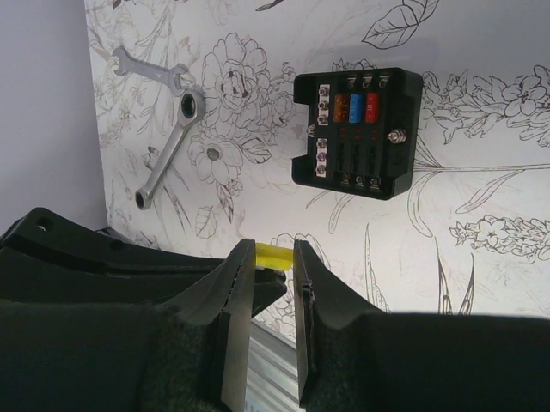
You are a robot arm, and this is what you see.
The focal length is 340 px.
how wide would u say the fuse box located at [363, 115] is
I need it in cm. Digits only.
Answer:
8
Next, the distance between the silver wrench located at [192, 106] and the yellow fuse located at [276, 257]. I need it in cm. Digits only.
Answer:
31
